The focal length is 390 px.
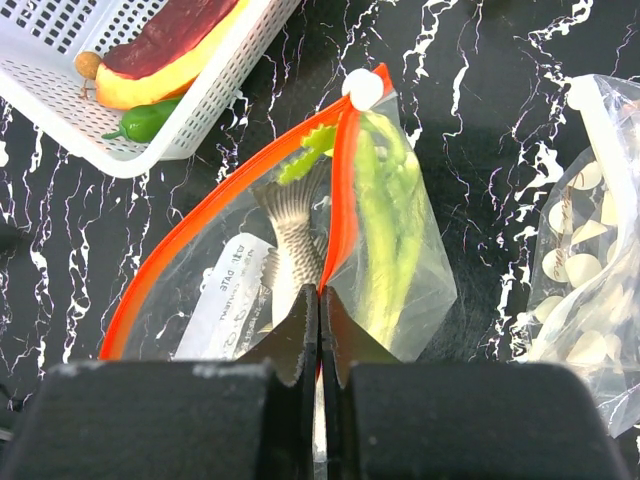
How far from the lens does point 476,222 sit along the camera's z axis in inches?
14.39

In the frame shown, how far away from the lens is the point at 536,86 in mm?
362

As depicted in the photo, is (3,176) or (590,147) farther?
(3,176)

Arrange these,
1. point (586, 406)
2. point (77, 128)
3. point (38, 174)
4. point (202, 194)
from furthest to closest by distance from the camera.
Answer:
point (38, 174) → point (202, 194) → point (77, 128) → point (586, 406)

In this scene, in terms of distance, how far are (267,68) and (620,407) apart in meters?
0.41

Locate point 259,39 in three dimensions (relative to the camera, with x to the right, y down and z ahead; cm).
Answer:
(-6.2, -19.7, 37.4)

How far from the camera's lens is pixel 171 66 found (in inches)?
14.77

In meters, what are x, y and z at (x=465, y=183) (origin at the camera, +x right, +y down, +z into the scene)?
(0.134, -0.057, 0.369)

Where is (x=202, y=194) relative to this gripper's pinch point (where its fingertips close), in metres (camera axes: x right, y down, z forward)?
(-0.127, -0.072, 0.267)

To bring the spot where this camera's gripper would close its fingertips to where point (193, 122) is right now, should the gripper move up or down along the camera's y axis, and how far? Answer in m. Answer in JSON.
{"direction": "up", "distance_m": 0.132}

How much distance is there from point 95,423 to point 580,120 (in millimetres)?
429

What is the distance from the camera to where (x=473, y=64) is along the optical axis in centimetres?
37.3

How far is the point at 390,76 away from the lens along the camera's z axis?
38.7cm

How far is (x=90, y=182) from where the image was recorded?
0.44m

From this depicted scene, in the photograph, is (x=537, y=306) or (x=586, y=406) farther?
(x=537, y=306)

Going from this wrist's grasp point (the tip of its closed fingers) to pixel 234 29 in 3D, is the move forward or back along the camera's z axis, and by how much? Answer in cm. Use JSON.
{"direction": "forward", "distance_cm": 15.5}

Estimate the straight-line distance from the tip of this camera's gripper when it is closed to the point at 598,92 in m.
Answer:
0.24

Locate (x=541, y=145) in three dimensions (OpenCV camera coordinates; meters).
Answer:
(0.201, -0.091, 0.358)

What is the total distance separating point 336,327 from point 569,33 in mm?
405

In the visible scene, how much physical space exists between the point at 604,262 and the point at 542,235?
0.175 feet

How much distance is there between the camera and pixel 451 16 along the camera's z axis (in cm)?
37.9

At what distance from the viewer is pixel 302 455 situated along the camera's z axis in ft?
0.22

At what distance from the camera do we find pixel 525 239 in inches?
14.06

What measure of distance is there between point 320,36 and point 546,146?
0.25m

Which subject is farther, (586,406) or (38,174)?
(38,174)

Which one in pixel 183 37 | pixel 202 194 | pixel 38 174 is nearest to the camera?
pixel 183 37

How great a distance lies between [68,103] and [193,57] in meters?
0.13
